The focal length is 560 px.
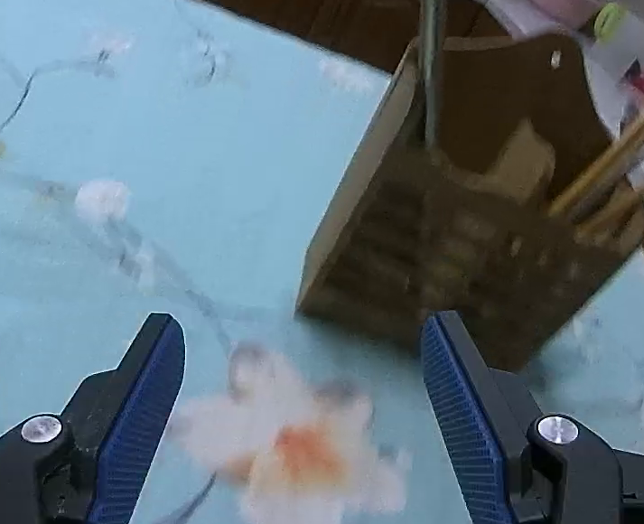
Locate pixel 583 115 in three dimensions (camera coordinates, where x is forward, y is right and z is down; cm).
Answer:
(27.2, 14.4, -7.5)

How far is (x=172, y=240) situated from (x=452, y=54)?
0.17 m

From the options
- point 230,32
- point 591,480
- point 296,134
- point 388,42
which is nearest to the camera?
point 591,480

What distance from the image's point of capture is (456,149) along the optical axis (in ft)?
0.92

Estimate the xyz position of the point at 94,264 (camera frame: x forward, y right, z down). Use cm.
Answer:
(25.7, -11.1, 0.3)

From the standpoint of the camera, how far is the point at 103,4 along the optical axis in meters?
0.43

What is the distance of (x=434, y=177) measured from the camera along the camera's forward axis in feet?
0.77

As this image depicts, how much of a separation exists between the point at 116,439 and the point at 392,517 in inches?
7.37

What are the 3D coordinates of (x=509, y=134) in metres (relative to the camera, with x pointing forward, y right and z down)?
(0.278, 0.100, -0.065)

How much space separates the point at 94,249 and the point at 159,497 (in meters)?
0.13

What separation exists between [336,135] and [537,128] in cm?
20.6

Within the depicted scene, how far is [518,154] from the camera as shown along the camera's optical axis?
0.866ft

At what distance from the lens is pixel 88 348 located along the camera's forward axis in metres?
0.23

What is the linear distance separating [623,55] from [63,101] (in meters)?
1.23

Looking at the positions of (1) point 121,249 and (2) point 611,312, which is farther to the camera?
(2) point 611,312

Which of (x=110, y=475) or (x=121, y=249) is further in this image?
(x=121, y=249)

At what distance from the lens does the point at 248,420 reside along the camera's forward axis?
23.9 cm

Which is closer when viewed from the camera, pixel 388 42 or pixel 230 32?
pixel 230 32

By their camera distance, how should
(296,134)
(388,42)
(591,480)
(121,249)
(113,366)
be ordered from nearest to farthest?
(591,480), (113,366), (121,249), (296,134), (388,42)

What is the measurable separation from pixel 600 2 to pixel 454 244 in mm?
1613

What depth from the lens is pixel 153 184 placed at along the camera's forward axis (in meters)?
0.32

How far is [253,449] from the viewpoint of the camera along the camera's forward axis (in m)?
0.23

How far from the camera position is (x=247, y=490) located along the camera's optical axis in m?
0.21
